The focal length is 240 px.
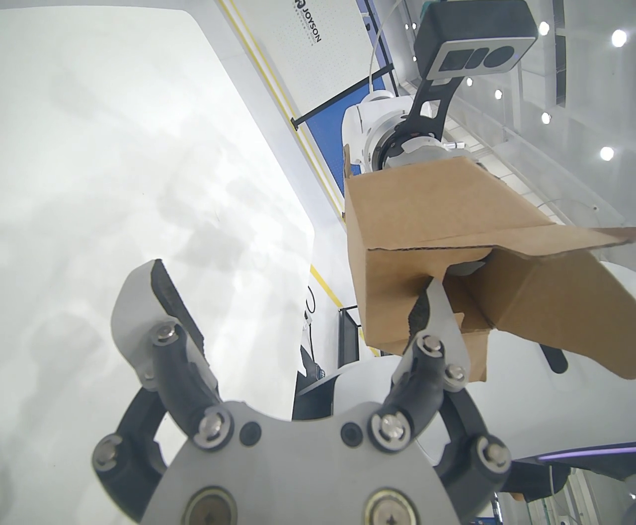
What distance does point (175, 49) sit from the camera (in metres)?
0.375

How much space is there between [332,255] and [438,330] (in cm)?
263.5

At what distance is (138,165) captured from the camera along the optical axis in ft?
0.891

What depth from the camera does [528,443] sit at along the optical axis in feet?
1.003

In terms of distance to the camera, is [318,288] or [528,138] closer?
[318,288]

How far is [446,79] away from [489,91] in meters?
6.469

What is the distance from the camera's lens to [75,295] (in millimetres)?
188

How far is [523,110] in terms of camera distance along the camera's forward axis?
12.614 feet

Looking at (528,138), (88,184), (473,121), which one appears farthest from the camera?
(473,121)

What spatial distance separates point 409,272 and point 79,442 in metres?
0.259

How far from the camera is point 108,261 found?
0.714 feet

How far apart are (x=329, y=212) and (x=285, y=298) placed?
2727 mm

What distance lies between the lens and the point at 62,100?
8.15 inches

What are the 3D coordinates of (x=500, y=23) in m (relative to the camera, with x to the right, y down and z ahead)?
(0.116, -0.144, 0.122)

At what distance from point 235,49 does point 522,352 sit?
2863 mm

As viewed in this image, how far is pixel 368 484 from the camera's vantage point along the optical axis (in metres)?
0.047

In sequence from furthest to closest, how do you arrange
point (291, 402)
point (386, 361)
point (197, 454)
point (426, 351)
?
point (386, 361) → point (291, 402) → point (426, 351) → point (197, 454)

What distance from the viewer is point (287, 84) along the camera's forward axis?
253.9 cm

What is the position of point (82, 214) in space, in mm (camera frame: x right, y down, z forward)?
(-203, -48, 207)

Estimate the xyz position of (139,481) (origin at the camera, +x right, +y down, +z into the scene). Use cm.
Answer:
(-4.4, 5.7, 5.8)

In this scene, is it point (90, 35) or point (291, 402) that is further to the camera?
point (291, 402)

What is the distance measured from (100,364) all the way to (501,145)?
6607 millimetres

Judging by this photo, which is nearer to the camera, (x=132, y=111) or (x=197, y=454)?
(x=197, y=454)
